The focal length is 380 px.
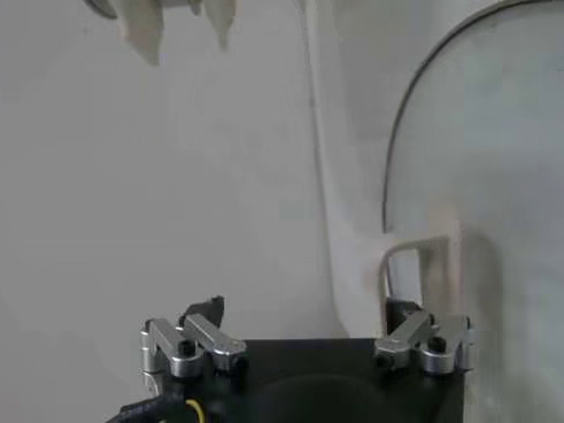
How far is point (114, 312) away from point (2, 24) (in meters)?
0.444

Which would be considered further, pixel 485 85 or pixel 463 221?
pixel 463 221

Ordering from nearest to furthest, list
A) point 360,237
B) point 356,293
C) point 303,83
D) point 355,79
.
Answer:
point 355,79 → point 360,237 → point 356,293 → point 303,83

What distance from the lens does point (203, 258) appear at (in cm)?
60.8

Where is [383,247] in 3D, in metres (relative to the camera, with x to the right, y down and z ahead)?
(0.098, 0.035, 0.366)

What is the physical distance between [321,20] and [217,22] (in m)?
0.241

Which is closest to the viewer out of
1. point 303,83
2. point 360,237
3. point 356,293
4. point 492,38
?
point 492,38

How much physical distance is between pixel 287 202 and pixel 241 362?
45.4 centimetres

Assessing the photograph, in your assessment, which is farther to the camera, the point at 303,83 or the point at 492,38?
the point at 303,83

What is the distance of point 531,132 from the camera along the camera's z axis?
16.4 cm

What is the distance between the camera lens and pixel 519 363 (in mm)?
190

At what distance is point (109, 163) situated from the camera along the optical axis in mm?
568

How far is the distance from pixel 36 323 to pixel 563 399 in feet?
2.237

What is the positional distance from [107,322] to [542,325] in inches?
24.01

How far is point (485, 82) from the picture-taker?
188mm

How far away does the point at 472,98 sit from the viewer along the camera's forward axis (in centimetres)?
19.9

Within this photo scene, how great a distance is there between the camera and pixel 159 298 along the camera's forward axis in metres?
0.612

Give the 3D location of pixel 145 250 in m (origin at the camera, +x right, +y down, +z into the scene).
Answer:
(-0.217, 0.061, 0.596)

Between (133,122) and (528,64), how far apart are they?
523 millimetres

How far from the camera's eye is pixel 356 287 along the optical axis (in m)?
0.473

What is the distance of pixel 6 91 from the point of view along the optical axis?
0.530 m

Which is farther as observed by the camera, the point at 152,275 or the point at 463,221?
the point at 152,275

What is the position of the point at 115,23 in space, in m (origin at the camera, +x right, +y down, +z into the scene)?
(-0.238, -0.267, 0.534)
